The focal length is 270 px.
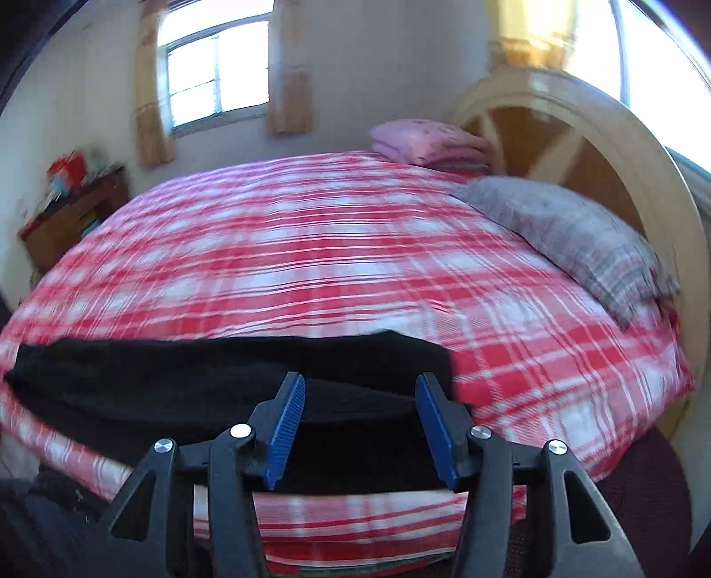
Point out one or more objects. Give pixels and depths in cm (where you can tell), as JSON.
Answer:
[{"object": "striped grey pillow", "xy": [573, 235], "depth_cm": 40.3}, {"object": "round headboard", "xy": [622, 147]}, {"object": "folded pink blanket", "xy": [426, 142], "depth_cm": 99.2}, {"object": "pants", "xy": [186, 378]}]

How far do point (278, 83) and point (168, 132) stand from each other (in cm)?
110.9

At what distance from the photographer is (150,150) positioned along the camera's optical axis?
164.5 cm

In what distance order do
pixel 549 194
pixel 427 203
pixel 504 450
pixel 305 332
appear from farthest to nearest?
pixel 427 203 → pixel 549 194 → pixel 305 332 → pixel 504 450

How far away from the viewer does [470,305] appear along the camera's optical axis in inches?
12.99

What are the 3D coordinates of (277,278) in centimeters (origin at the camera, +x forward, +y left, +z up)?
(43.3, 13.3, 4.4)

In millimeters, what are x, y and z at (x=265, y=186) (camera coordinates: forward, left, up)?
(882, 333, 434)

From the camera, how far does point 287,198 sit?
752 millimetres

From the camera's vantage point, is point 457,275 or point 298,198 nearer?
point 457,275

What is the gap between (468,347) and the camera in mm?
268

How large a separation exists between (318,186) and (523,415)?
0.86 metres

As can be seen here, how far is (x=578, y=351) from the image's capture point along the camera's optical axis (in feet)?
0.76

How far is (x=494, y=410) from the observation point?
200mm

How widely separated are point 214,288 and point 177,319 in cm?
8.6

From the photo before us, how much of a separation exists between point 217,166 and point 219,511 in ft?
8.43

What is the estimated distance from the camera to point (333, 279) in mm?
420

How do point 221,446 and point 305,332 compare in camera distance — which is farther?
point 305,332

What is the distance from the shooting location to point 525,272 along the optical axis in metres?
0.41
